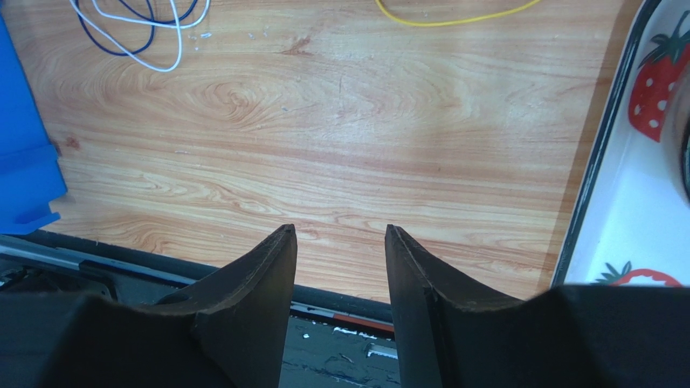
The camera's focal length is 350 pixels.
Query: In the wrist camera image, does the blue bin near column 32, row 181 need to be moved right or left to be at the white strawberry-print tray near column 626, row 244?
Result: right
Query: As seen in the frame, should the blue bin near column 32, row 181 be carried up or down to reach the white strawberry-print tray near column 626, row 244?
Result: down
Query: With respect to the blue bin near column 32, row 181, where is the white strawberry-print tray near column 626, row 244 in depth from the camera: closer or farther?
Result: closer
